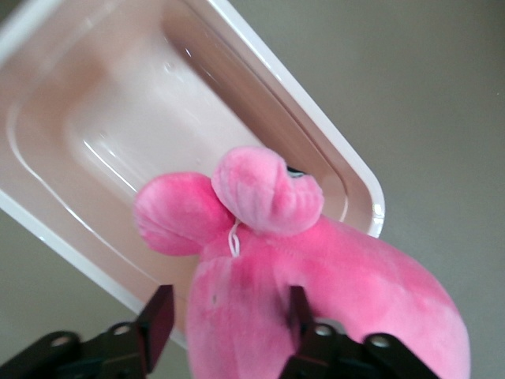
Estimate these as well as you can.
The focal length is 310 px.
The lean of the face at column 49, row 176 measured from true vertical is 69°.
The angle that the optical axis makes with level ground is 77°.
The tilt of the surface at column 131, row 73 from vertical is 89°.
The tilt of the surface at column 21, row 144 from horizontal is 37°.
